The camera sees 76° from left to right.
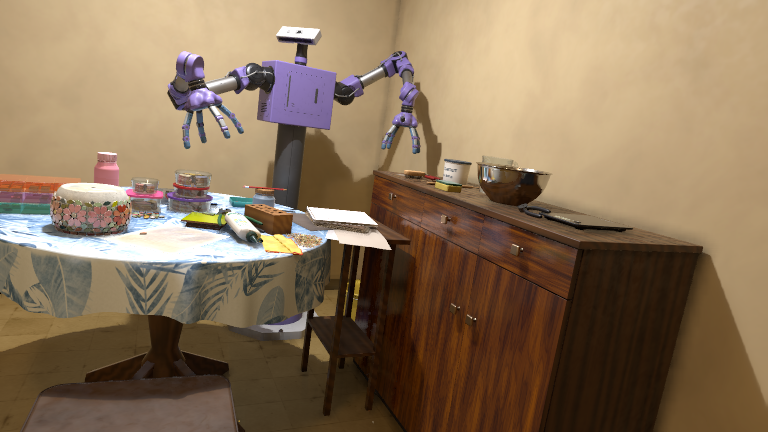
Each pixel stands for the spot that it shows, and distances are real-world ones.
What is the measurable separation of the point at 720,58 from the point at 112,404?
5.893ft

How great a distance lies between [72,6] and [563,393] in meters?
2.869

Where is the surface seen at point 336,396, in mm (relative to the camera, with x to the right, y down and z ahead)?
(-206, 782, 2125)

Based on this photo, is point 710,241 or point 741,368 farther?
point 710,241

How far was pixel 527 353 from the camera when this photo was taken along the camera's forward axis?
4.289ft

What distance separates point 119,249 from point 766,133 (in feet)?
5.504

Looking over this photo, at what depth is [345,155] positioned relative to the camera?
329.9 cm

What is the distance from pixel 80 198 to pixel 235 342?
135.0cm

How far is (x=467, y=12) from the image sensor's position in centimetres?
250.3

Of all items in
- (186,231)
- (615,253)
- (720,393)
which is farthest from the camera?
(186,231)

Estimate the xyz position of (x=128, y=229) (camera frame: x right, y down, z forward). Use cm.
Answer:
(-76.4, 4.0, 146.6)

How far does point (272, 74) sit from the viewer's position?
2.385m

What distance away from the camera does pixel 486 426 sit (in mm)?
1447

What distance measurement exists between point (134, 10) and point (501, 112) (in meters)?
2.024

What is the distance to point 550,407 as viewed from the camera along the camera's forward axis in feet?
4.104

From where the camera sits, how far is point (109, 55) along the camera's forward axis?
263.8 centimetres

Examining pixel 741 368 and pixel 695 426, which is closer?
pixel 741 368

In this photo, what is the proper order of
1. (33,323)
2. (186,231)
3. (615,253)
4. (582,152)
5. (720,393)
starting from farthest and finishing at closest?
1. (33,323)
2. (582,152)
3. (186,231)
4. (720,393)
5. (615,253)

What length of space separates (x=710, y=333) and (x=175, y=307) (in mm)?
1417

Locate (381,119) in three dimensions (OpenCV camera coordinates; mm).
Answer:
(-17, -659, 3348)

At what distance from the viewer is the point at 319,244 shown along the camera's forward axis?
160.0 cm

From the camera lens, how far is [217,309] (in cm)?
130.6
